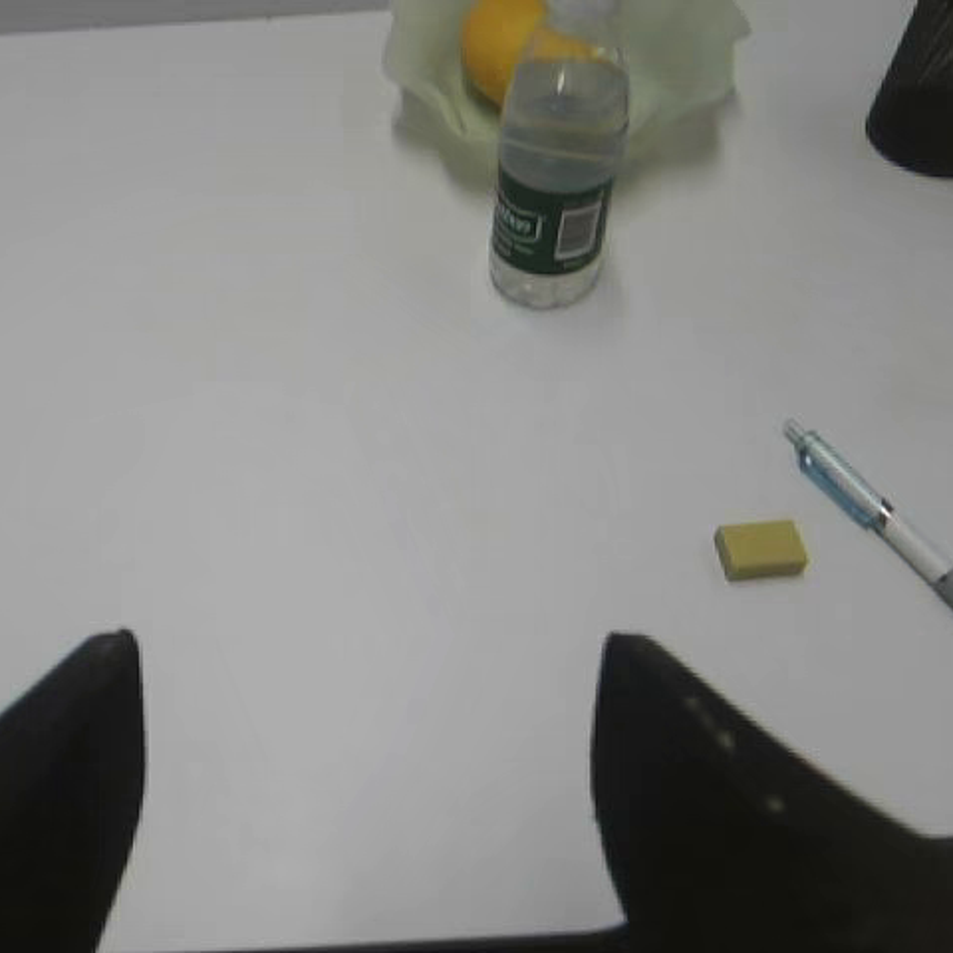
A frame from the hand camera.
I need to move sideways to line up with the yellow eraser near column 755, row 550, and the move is 6.7 inches right.
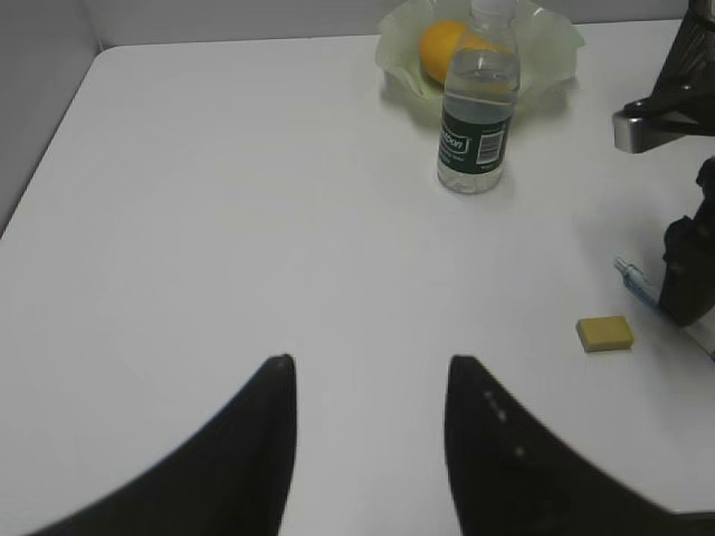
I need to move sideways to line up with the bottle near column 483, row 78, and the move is 3.6 inches right.
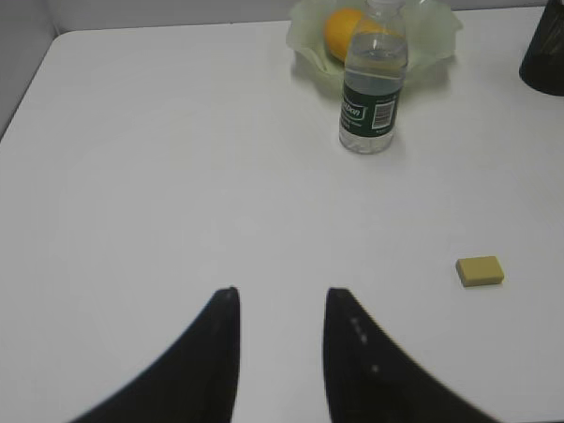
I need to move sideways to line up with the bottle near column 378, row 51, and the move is 3.6 inches right.
